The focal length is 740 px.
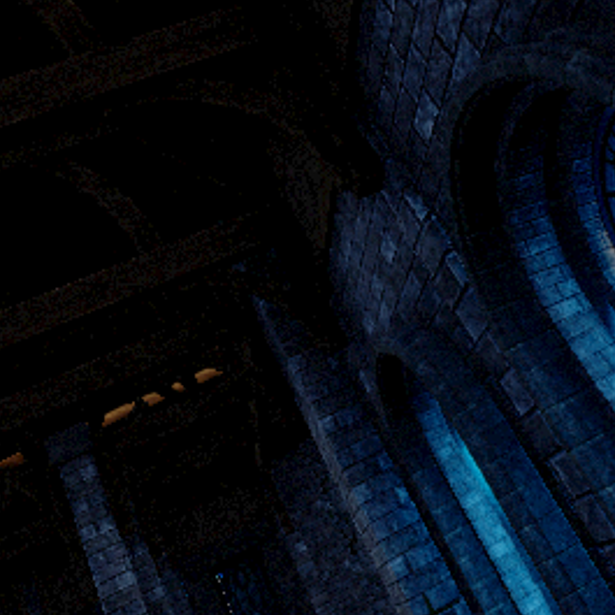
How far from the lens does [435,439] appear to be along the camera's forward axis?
632 centimetres

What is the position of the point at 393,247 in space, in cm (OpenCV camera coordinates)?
(62, -46, 531)

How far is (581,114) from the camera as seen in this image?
323 cm

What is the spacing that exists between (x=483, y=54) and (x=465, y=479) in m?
3.96

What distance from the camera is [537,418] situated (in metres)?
4.16

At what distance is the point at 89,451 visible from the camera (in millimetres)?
11646

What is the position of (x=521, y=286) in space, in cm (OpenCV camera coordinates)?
(105, -12, 363)

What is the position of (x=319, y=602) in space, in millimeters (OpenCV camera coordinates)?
(297, 6703, 18329)

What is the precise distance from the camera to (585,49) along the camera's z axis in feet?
7.56

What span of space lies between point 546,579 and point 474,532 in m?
1.71

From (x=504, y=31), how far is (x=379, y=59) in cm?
132

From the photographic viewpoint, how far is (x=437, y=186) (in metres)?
4.21

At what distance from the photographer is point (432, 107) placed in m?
3.85

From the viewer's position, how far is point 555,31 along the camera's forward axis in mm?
2484

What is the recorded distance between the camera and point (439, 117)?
383cm

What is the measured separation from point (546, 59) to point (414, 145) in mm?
1887

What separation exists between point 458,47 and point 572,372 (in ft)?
5.30
